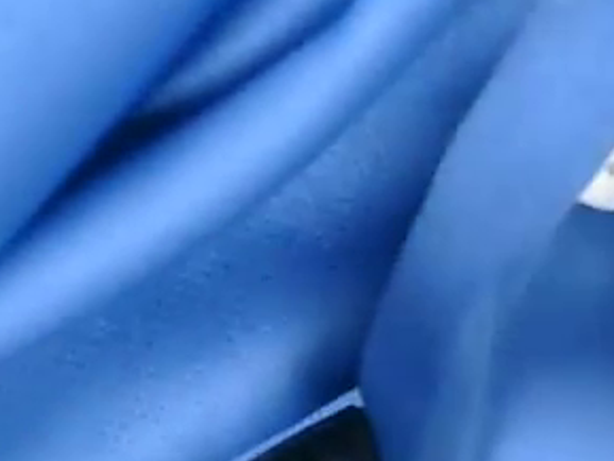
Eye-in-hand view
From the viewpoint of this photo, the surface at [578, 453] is 12.0 centimetres away.
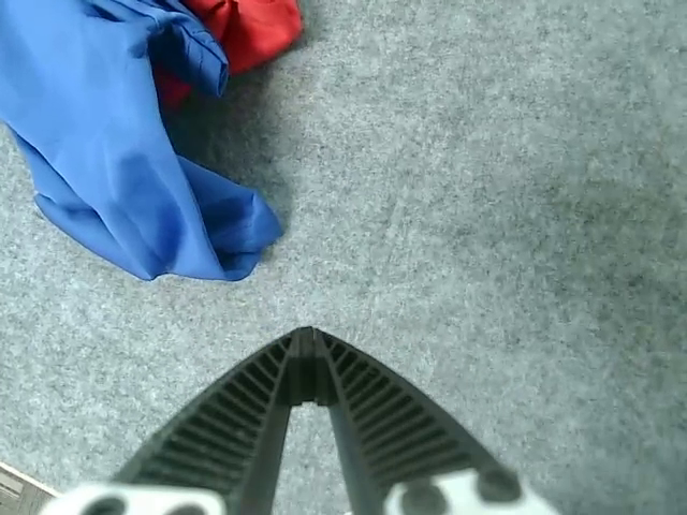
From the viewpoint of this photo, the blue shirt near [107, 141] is 22.8 centimetres away.
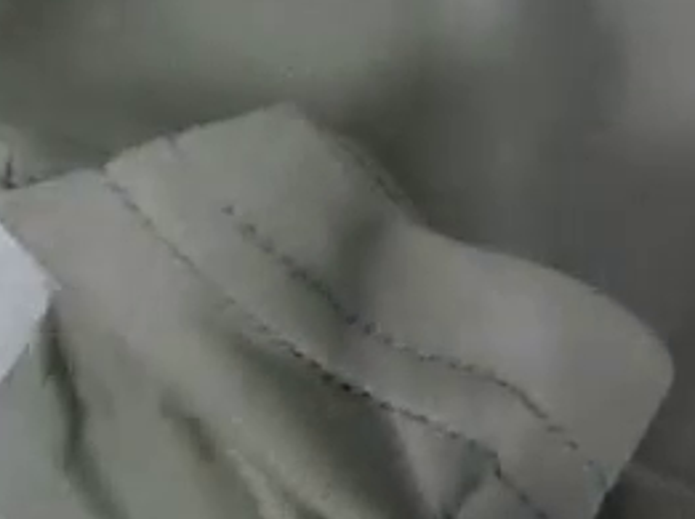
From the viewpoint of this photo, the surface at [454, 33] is 18.6 centimetres away.
